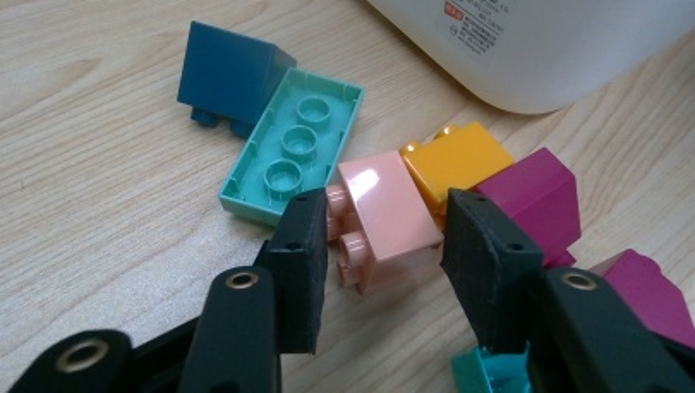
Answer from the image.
[INFO] the dark blue brick at x=225, y=74 depth value: 13.2 centimeters.
[INFO] the orange brick at x=459, y=162 range from camera: 11.2 centimeters.
[INFO] the mint brick at x=296, y=143 camera range: 13.9 centimeters.
[INFO] estimated 3D distance, the orange brick at x=459, y=162 to the mint brick at x=296, y=143: 6.0 centimeters.
[INFO] camera proximity the surface at x=275, y=57 vs the pink brick at x=390, y=213: The pink brick at x=390, y=213.
